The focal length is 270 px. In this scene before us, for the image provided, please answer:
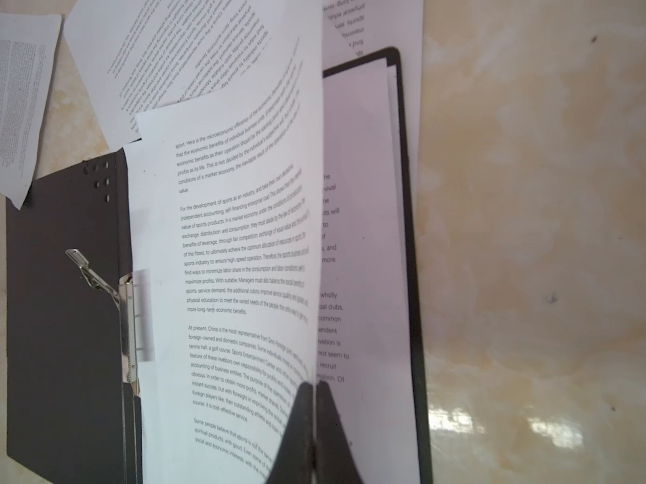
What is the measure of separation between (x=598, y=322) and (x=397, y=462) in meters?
0.111

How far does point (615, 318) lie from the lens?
0.116 meters

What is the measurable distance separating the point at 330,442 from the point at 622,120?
160 mm

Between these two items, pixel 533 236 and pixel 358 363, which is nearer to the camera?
pixel 533 236

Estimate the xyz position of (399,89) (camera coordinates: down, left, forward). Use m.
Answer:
(-0.076, -0.040, 0.146)

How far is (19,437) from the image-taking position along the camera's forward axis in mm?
303

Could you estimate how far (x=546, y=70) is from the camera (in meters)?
0.126

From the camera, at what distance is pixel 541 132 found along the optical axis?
12.6 centimetres

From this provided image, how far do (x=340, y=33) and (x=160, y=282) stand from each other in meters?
0.206

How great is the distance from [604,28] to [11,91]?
570 millimetres

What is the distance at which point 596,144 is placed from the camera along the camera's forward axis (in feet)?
0.391

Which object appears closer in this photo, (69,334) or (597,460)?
(597,460)

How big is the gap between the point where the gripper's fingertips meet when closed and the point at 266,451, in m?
0.108

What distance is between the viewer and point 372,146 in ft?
0.490

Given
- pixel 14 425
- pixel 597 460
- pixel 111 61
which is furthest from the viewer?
pixel 14 425

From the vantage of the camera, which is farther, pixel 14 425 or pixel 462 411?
pixel 14 425

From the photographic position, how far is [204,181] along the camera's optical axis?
0.192 metres

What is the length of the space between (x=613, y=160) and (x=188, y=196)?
23.4 cm

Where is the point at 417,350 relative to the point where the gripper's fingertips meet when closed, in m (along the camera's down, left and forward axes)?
(0.001, -0.053, 0.048)

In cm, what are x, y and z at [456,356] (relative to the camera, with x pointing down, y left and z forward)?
(5.3, -6.6, 13.7)

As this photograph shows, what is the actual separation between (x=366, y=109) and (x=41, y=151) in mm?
380

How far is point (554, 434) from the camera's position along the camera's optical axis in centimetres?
12.2

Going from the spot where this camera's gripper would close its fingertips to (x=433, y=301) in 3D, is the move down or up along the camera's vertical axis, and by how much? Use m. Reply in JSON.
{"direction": "up", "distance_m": 0.023}

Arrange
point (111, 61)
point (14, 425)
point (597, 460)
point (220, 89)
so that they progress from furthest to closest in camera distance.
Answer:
1. point (14, 425)
2. point (111, 61)
3. point (220, 89)
4. point (597, 460)

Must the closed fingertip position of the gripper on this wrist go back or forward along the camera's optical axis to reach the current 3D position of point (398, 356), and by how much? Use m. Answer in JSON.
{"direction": "forward", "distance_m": 0.049}

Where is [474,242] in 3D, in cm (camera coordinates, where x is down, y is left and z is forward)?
(0.0, -7.3, 13.5)

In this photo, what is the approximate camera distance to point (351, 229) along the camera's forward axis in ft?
0.503
